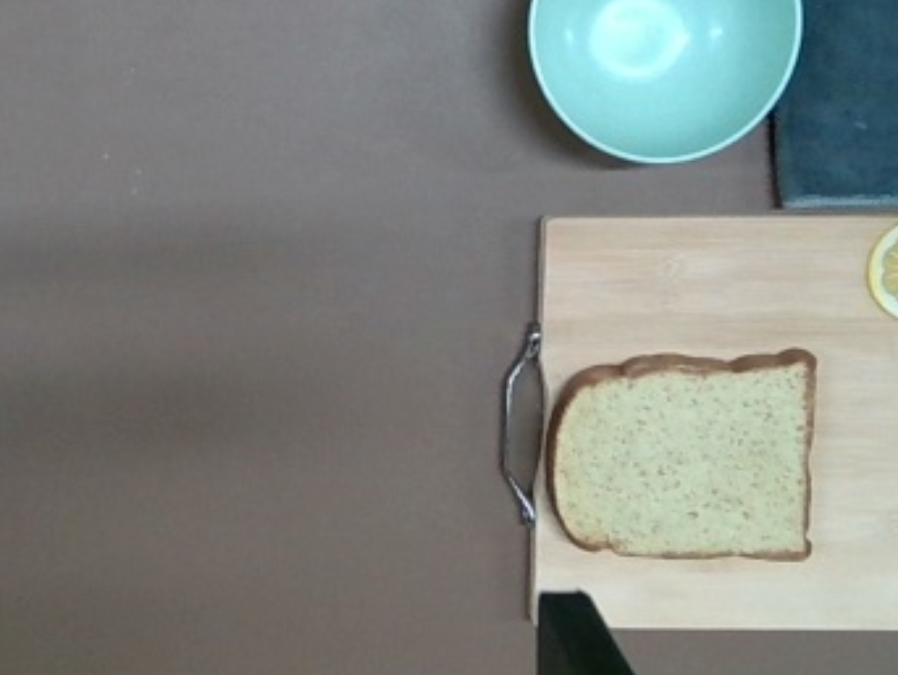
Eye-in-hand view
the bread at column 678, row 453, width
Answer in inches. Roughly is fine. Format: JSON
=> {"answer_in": 6}
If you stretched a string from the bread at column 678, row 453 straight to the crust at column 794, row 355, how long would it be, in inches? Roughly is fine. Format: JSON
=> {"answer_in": 3}
